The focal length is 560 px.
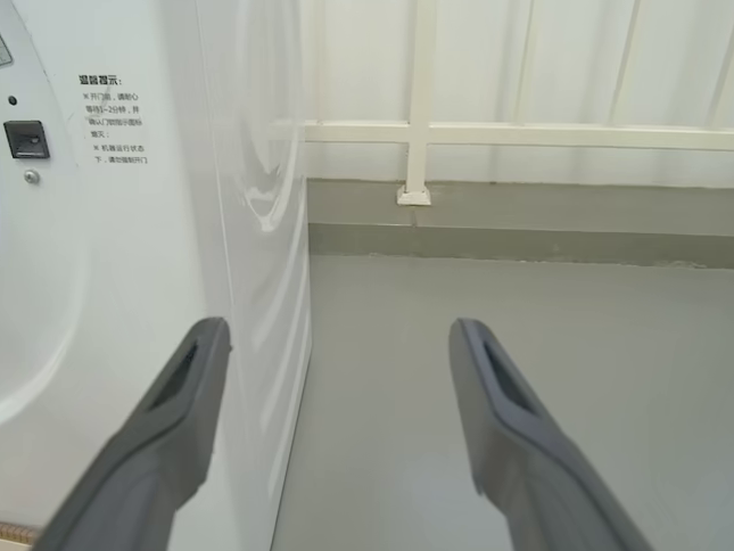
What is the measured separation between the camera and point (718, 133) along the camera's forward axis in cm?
120.8

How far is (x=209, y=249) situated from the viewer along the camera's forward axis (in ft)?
1.124

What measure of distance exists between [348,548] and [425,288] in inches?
22.70

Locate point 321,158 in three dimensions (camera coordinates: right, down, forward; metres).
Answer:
(-0.114, -0.282, 1.349)

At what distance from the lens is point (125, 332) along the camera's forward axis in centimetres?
34.5

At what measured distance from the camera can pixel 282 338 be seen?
0.619 meters

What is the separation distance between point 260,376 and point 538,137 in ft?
3.060

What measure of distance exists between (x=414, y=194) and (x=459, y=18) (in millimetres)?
370

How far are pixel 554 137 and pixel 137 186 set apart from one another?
3.559ft

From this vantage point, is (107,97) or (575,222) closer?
(107,97)

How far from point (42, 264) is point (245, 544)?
0.283 m

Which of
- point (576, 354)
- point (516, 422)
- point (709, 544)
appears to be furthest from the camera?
point (576, 354)

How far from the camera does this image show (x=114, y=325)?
0.343m

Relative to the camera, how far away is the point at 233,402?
40.5cm

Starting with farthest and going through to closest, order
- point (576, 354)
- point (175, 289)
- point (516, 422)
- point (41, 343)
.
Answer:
point (576, 354), point (41, 343), point (175, 289), point (516, 422)

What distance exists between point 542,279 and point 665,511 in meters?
0.542

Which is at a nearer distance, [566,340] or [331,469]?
[331,469]

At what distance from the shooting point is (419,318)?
3.302 feet

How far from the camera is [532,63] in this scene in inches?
47.25

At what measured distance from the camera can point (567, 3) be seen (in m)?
1.164

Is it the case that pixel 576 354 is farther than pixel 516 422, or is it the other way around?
pixel 576 354

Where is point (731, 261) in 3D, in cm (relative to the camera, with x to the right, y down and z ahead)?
(73.1, -2.8, 117.8)

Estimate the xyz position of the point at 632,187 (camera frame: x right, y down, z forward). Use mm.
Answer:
(624, -209, 1379)
